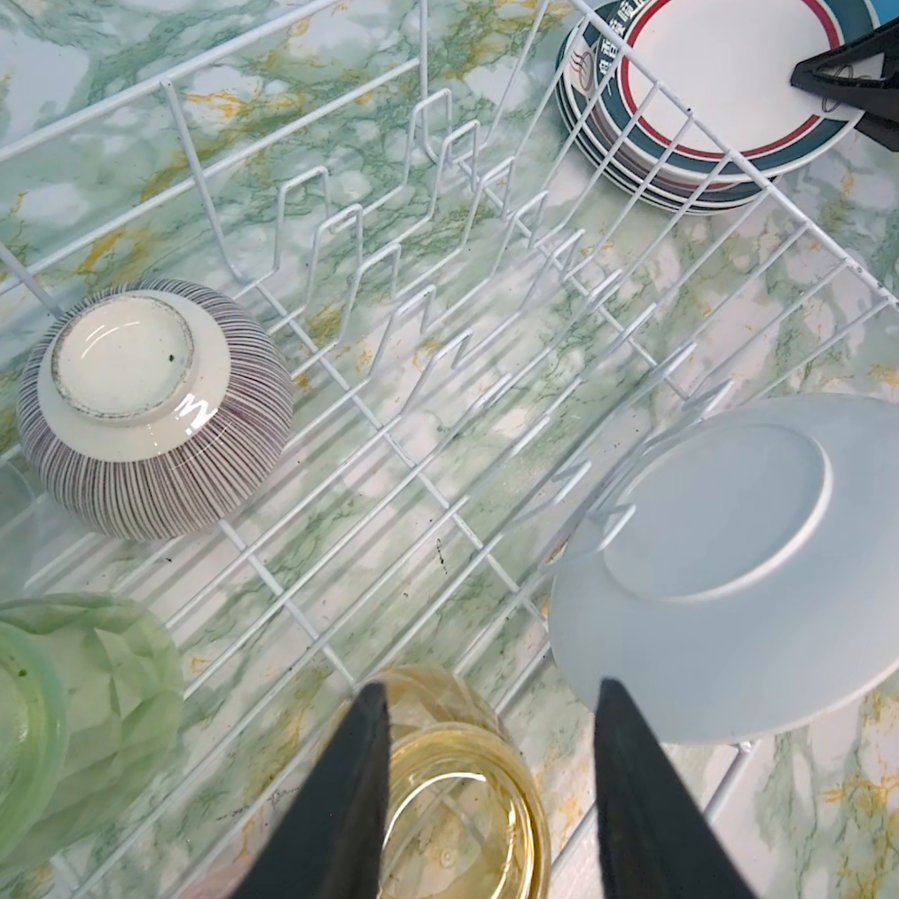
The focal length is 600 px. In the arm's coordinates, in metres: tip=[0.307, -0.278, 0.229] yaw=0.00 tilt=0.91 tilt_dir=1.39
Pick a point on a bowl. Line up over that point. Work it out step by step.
Bowl: pixel (153, 417)
Going straight down, the gripper lands at: (384, 678)
Error right in the image ≈ -0.100 m
Error up in the image ≈ 0.088 m
Image right, in the arm's axes = (cos(yaw), sin(yaw)) = (cos(0.00), sin(0.00)) = (1.000, 0.000)
Image up, in the arm's axes = (-sin(yaw), cos(yaw)) = (0.000, 1.000)
Move = error right × image right + error up × image up = -0.100 × (1.000, 0.000) + 0.088 × (0.000, 1.000) = (-0.100, 0.088) m
Goal = tip + move = (0.307, -0.278) + (-0.100, 0.088) = (0.207, -0.190) m
Length of the move = √((-0.100)² + 0.088²) = 0.133 m
Lined up already (within 0.02 m)? 0.133 ≥ 0.02, so no
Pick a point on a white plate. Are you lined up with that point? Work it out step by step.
White plate: pixel (780, 572)
Going straight down, the gripper lands at: (384, 678)
Error right in the image ≈ 0.123 m
Error up in the image ≈ 0.032 m
Image right, in the arm's axes = (cos(yaw), sin(yaw)) = (cos(0.00), sin(0.00)) = (1.000, 0.000)
Image up, in the arm's axes = (-sin(yaw), cos(yaw)) = (0.000, 1.000)
Move = error right × image right + error up × image up = 0.123 × (1.000, 0.000) + 0.032 × (0.000, 1.000) = (0.123, 0.032) m
Goal = tip + move = (0.307, -0.278) + (0.123, 0.032) = (0.430, -0.246) m
Length of the move = √(0.123² + 0.032²) = 0.127 m
Lined up (within 0.02 m)? 0.127 ≥ 0.02, so no
